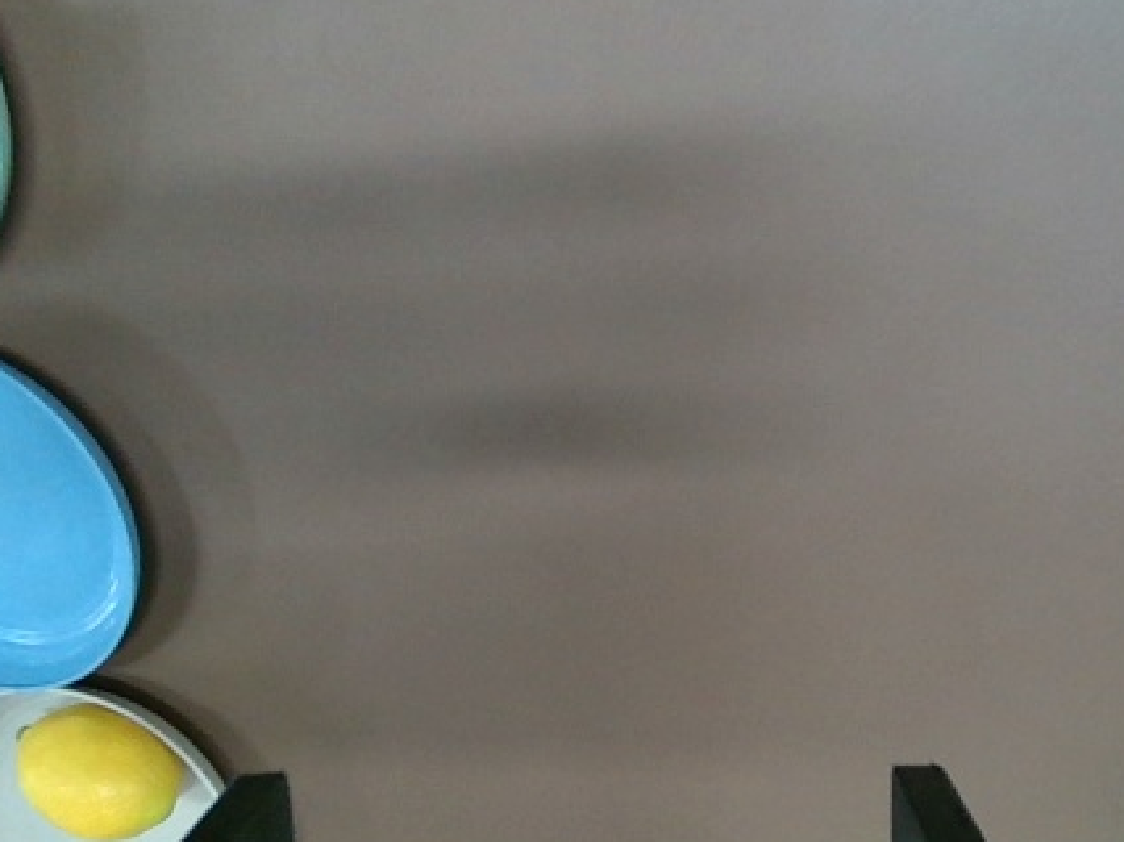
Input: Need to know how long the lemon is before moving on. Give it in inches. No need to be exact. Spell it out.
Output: three inches
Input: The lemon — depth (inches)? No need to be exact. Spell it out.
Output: twenty inches
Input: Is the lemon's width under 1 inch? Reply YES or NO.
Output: NO
